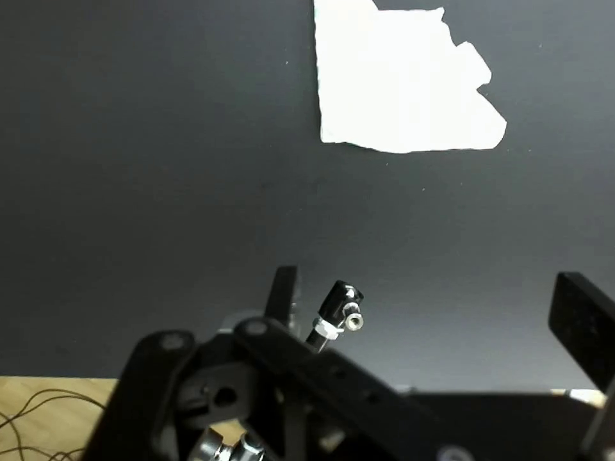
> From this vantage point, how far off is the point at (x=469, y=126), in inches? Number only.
20.4
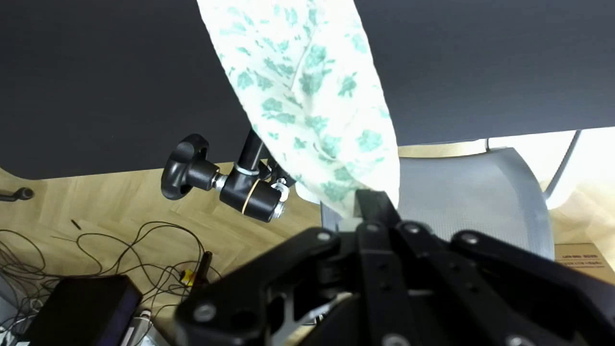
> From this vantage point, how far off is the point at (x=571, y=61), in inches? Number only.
19.3
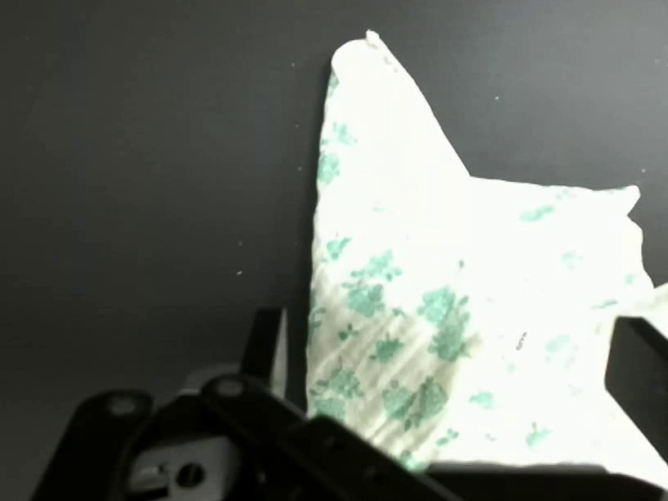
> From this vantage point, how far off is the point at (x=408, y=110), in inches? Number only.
9.6
